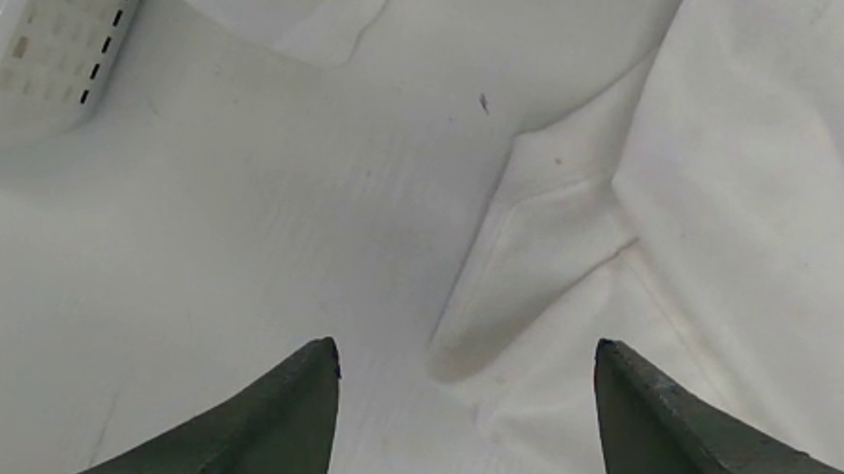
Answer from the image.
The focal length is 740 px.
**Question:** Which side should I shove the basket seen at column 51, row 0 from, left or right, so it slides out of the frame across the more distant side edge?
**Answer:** Left.

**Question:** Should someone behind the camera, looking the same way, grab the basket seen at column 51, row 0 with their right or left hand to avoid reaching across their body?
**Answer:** Left.

